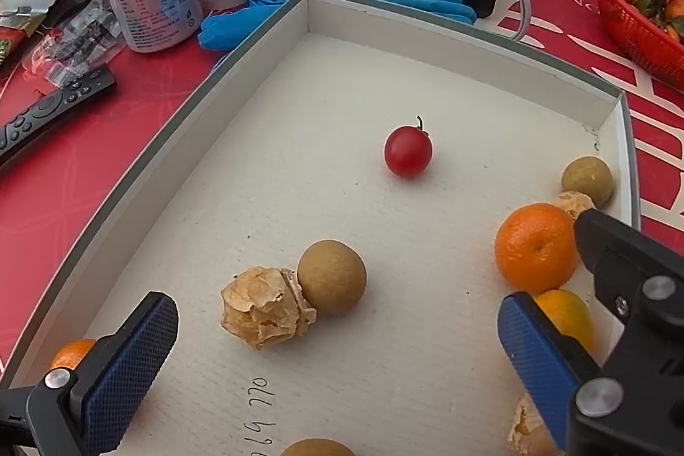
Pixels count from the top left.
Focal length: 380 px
To reach the small orange near (537, 257), does the remote need to go left or right, judging by the image? right
Camera directions only: what left/right, up/down and forward/back move takes the remote near (16, 136) to the shallow white tray near (271, 162)? right: 17.8 cm, down: 2.1 cm, back: 0.3 cm
In the photo, is the cherry tomato near (409, 148) further right or further left than the remote? right
Answer farther or closer: relative to the camera, which way must the small orange near (537, 257) move to reach the shallow white tray near (271, 162)? farther
